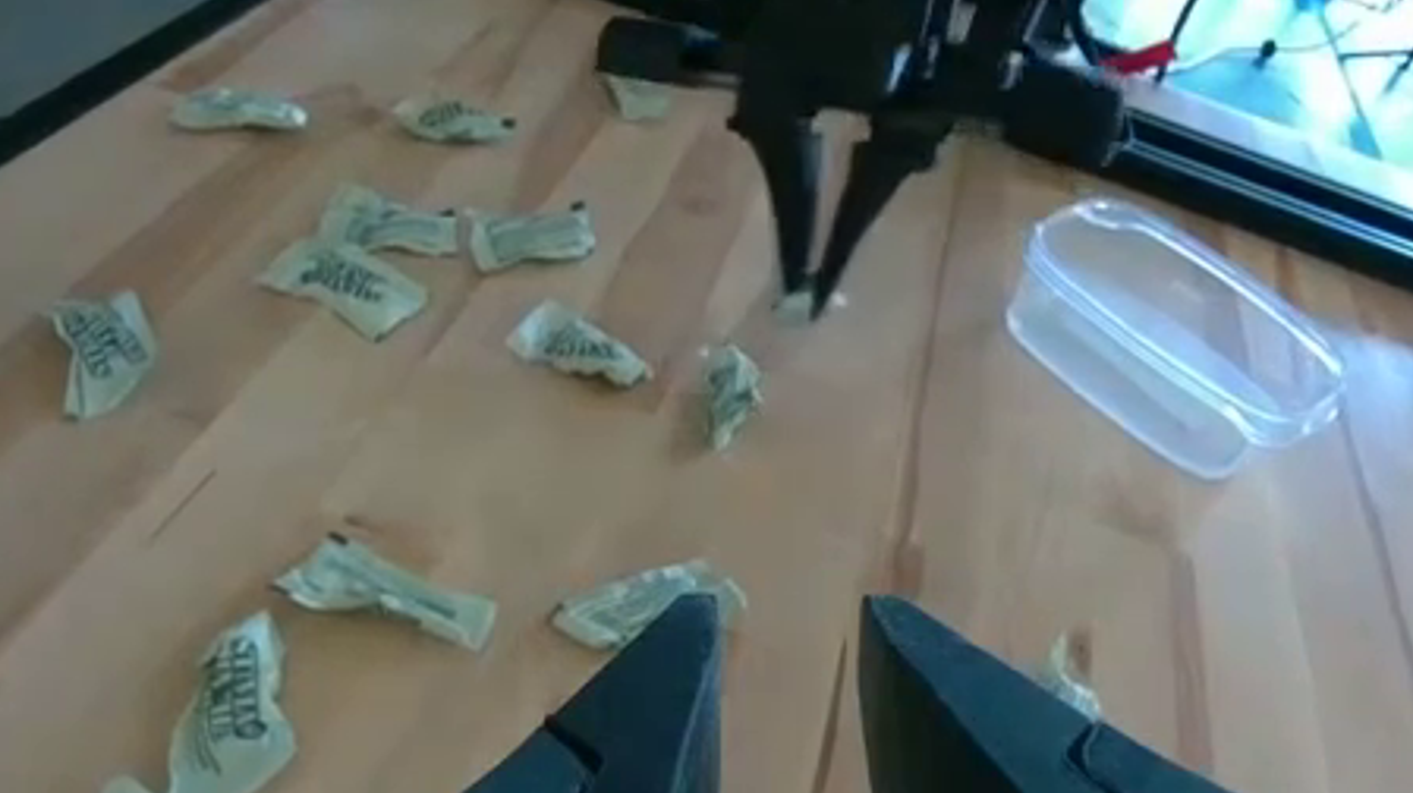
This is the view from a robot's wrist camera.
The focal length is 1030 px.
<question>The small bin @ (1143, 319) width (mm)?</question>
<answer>141 mm.</answer>
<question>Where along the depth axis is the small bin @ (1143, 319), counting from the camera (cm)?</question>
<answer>45.9 cm.</answer>
